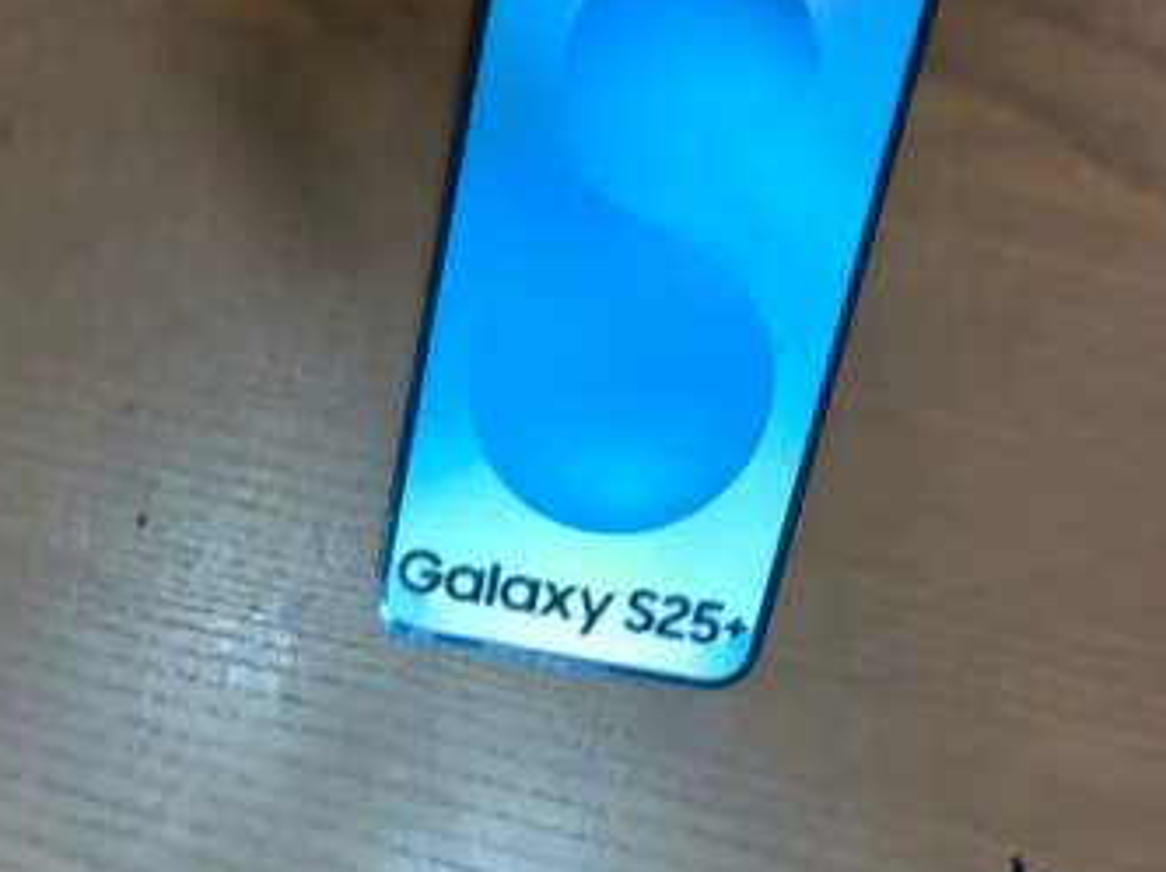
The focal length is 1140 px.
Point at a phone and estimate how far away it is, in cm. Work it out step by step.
Pixel: (698, 43)
Edges: (441, 231), (852, 301)
Span in the image = √((852 − 441)² + (301 − 231)²) = 417 px
Real span ≈ 7.4 cm
Distance from the camera = focal length × real span ÷ span in the image = 1140 × 7.4 ÷ 417 = 20.2 cm
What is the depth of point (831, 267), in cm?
20.0
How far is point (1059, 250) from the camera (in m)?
0.21
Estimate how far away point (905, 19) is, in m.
0.19
